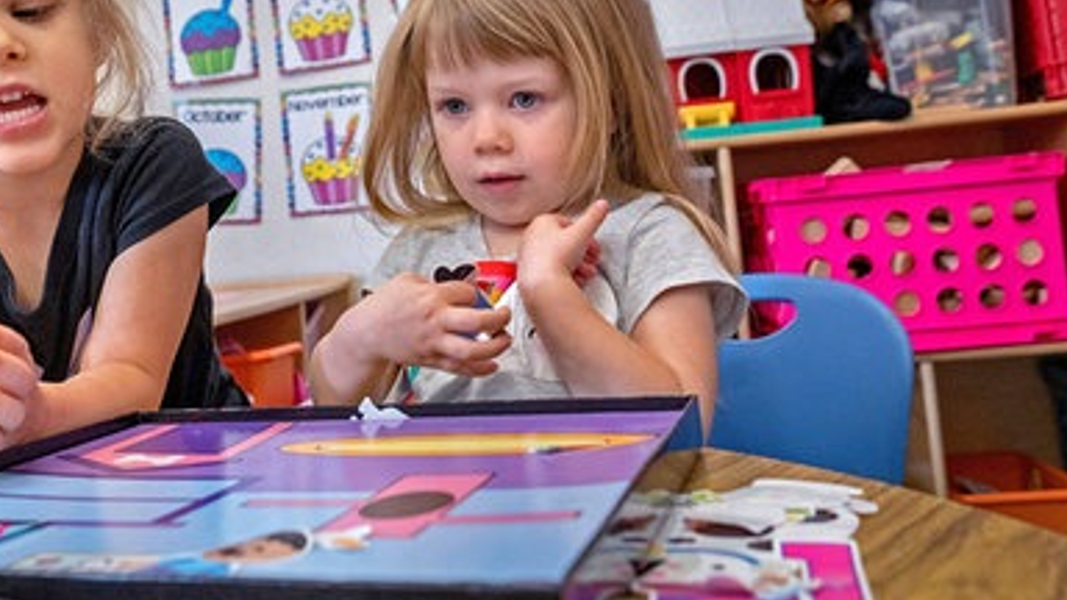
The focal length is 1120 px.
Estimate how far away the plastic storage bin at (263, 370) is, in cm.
176.7
